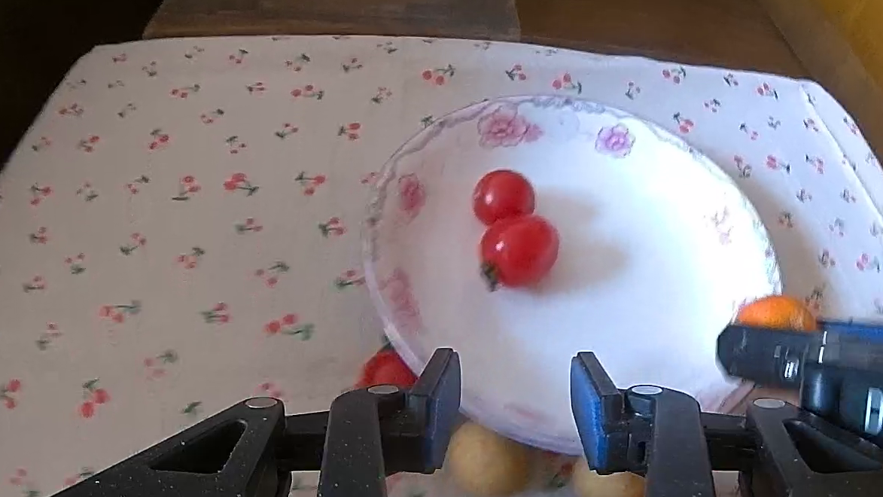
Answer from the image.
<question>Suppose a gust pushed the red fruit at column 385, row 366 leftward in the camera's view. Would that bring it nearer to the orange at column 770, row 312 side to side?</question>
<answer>no</answer>
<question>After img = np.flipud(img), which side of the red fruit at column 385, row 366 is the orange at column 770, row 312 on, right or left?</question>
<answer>right</answer>
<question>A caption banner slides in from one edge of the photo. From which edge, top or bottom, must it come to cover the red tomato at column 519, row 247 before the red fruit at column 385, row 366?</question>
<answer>top</answer>
